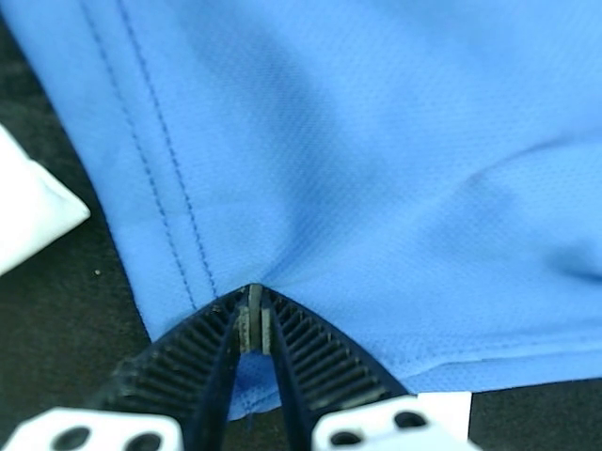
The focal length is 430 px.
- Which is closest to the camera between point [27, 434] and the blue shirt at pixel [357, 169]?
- Point [27, 434]
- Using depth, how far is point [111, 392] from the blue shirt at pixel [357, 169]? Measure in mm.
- Approximately 77 millimetres
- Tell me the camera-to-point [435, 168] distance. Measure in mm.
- Approximately 116 millimetres
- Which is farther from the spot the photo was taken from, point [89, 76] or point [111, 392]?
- Point [89, 76]
